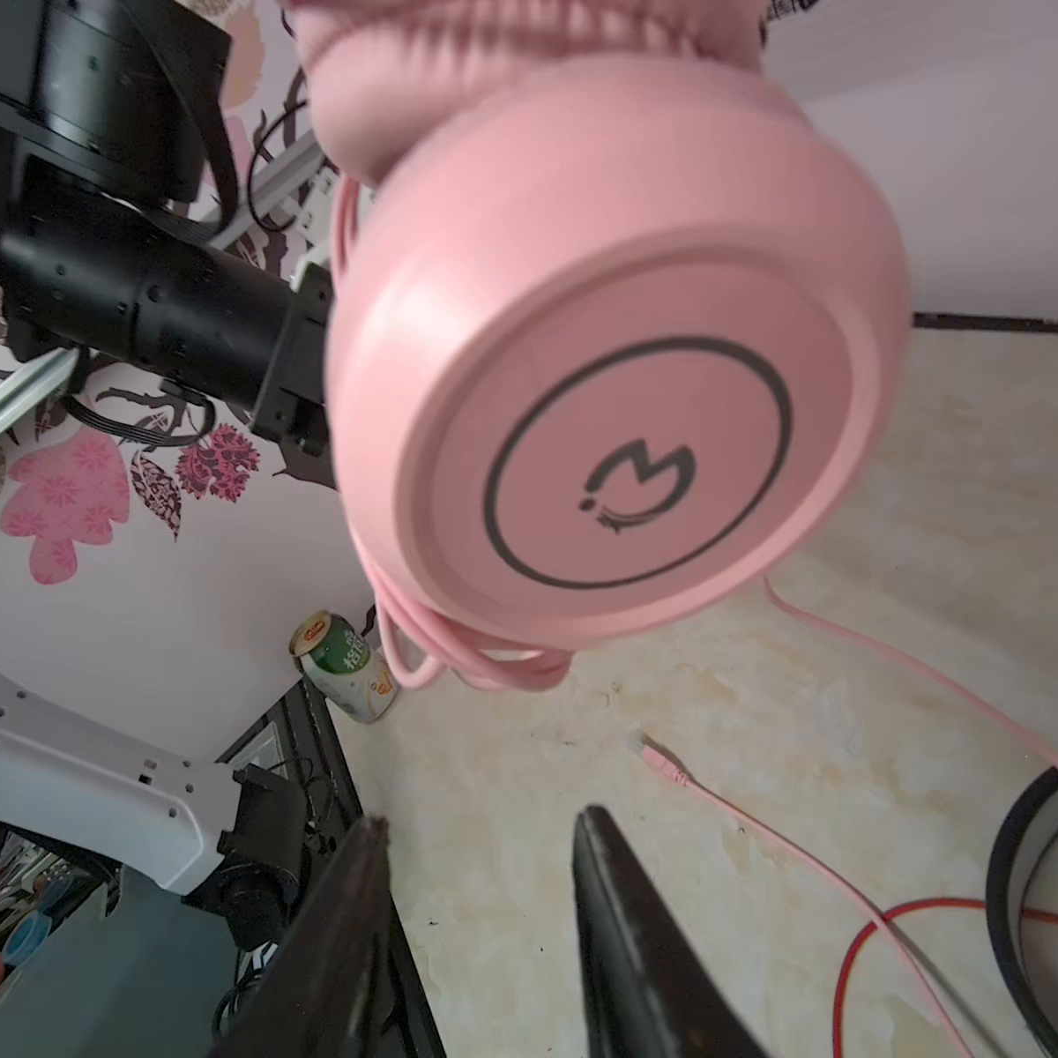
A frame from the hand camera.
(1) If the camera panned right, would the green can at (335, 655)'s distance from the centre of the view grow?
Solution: yes
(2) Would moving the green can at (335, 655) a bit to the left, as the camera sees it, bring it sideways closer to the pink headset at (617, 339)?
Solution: no
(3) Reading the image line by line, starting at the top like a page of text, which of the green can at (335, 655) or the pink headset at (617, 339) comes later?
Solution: the green can
